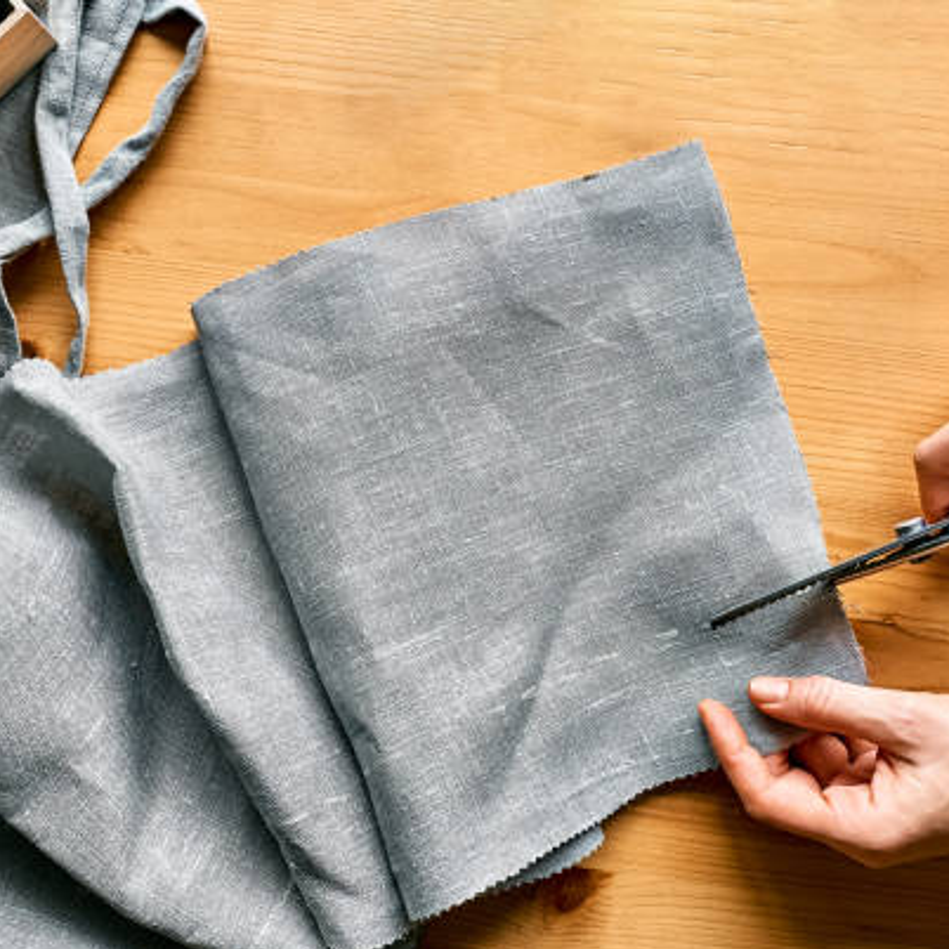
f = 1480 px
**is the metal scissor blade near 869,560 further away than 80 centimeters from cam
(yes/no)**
no

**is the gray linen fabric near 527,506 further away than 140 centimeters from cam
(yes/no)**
no

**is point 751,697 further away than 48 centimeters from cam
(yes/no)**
yes

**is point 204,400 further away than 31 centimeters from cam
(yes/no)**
yes

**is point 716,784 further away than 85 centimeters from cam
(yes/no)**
no

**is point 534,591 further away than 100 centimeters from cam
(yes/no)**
no

